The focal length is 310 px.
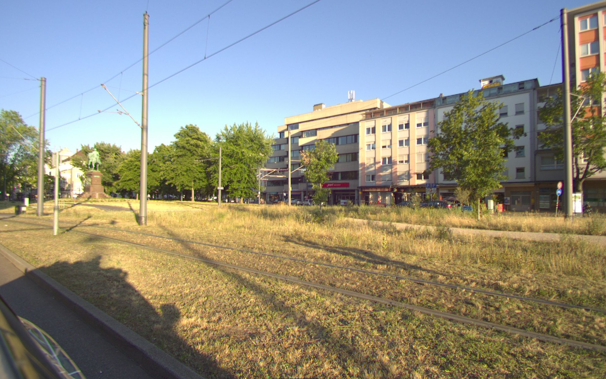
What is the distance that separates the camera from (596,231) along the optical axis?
39.7 ft

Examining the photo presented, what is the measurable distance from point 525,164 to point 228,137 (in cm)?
5020

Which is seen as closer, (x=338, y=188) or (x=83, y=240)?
(x=83, y=240)

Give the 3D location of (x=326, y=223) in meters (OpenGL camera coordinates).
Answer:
(1.41, -1.66, -15.48)

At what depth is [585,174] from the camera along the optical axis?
99.8ft

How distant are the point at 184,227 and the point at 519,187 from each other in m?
46.3

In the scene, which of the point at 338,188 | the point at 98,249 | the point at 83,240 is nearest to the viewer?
the point at 98,249

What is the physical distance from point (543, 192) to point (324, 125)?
158ft

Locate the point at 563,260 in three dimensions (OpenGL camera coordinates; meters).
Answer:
(6.03, -1.58, -7.15)

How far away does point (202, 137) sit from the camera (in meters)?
67.5

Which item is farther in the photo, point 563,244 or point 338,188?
point 338,188

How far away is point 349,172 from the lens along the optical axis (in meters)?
70.0

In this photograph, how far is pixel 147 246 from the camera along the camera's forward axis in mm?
9876

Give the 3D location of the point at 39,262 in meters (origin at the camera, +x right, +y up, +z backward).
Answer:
(-5.46, -1.52, -6.65)

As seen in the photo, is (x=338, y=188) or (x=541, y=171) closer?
(x=541, y=171)

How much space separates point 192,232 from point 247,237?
11.1ft

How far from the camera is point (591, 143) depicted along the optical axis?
2918cm

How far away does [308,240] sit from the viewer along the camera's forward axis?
11.3m

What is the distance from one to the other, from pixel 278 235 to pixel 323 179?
6.03 metres

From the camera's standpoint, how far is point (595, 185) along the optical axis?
38943mm

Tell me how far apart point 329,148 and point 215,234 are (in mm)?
8404

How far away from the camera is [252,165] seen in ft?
201

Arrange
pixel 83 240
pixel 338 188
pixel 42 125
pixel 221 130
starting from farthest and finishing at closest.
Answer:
pixel 338 188 > pixel 221 130 > pixel 42 125 > pixel 83 240
